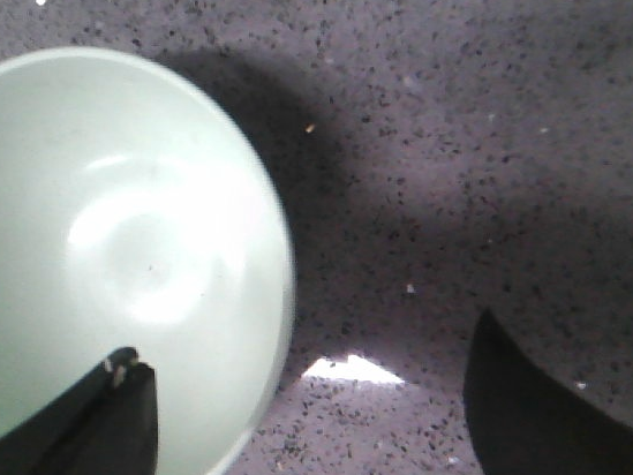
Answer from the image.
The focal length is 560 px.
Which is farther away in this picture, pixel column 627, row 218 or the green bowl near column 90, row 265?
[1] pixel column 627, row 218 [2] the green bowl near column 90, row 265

2

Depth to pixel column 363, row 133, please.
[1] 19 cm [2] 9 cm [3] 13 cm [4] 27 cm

1

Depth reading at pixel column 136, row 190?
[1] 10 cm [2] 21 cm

2

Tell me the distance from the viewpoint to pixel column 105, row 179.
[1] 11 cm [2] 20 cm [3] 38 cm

2

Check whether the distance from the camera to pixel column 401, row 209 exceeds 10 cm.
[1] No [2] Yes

2

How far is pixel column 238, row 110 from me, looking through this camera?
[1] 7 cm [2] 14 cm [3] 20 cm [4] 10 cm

3

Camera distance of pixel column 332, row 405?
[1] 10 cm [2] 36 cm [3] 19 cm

3

